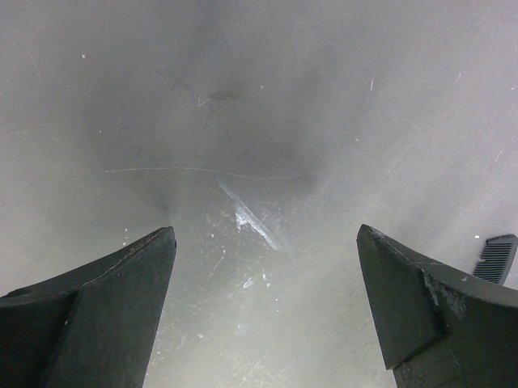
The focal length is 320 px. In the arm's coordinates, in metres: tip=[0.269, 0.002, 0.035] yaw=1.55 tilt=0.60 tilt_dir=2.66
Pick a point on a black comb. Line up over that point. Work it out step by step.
Black comb: at (497, 256)
Going straight down, the gripper lands at: (253, 216)
Offset right in the image: about 0.189 m
Offset up in the image: about -0.057 m
Image right, in the arm's axes = (cos(yaw), sin(yaw)) = (cos(1.55), sin(1.55)) = (0.021, 1.000)
Image up, in the arm's axes = (-sin(yaw), cos(yaw)) = (-1.000, 0.021)
Move = offset right * image right + offset up * image up = 0.189 * (0.021, 1.000) + (-0.057) * (-1.000, 0.021) = (0.061, 0.188) m
Target = tip + move = (0.269, 0.002) + (0.061, 0.188) = (0.330, 0.190) m
Distance to move = sqrt(0.061^2 + 0.188^2) = 0.198 m
Lined up before moving (within 0.02 m)? 0.198 >= 0.02, so no
